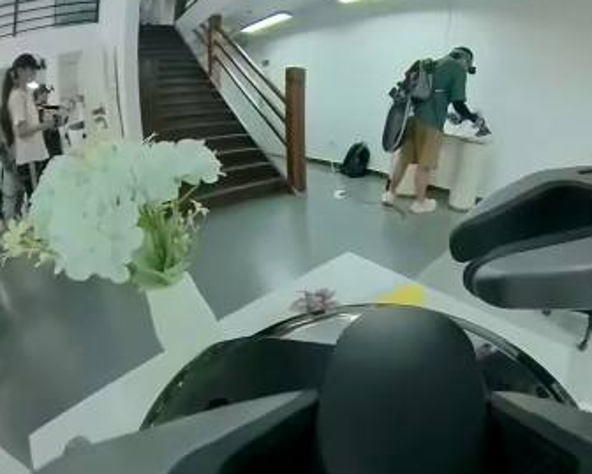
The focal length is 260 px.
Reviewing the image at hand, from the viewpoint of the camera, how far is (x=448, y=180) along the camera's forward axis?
8.788 feet

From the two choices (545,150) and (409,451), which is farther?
(545,150)

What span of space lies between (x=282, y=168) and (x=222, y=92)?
1.695 metres

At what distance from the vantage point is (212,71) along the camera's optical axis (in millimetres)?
3915

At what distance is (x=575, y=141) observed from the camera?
1531 mm

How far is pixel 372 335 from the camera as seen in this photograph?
0.105 m

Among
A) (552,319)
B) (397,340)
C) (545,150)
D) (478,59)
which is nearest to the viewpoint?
(397,340)

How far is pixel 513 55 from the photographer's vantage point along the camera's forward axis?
1.792 metres

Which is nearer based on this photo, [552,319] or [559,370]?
[559,370]

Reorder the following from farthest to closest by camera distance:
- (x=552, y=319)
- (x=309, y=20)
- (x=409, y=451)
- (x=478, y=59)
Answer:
1. (x=309, y=20)
2. (x=478, y=59)
3. (x=552, y=319)
4. (x=409, y=451)

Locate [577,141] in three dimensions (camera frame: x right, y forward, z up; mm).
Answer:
(2495, 1519, 1023)

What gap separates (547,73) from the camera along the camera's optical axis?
1583mm

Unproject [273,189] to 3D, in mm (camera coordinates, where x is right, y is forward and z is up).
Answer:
(-246, 3008, 513)

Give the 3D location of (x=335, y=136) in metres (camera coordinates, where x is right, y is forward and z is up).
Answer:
(0.533, 3.962, 1.525)

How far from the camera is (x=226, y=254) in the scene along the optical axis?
193.2 centimetres

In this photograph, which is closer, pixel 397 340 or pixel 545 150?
pixel 397 340

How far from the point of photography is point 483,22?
1915 millimetres

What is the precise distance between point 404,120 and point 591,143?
1.855m

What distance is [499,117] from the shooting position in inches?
82.27

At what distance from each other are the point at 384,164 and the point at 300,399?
3.669 metres

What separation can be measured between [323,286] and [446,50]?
10.411ft

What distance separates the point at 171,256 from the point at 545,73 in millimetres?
3159

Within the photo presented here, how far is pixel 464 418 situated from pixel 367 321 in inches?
2.25
